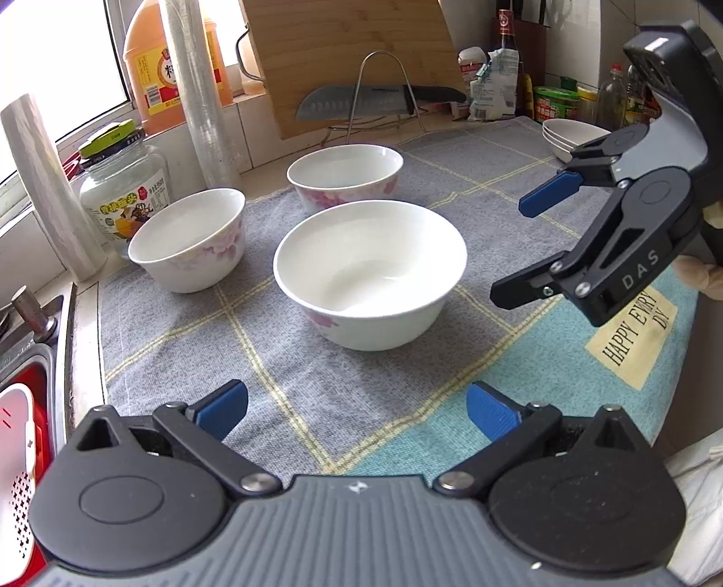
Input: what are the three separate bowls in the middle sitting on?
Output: a tablecloth on a kitchen counter
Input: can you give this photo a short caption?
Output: robot grippers reach toward white floral bowls in a kitchen.
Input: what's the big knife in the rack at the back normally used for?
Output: it's used for chopping and slicing food.
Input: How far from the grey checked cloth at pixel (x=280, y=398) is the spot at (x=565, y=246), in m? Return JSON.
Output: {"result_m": 0.266}
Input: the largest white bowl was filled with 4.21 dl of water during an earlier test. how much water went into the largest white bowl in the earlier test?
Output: 4.21 dl
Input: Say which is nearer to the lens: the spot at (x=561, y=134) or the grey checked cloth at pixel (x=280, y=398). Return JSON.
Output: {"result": "grey checked cloth at pixel (x=280, y=398)"}
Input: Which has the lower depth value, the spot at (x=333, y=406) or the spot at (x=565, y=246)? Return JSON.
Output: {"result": "spot at (x=333, y=406)"}
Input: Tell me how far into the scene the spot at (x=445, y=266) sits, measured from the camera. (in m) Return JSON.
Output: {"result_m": 0.196}
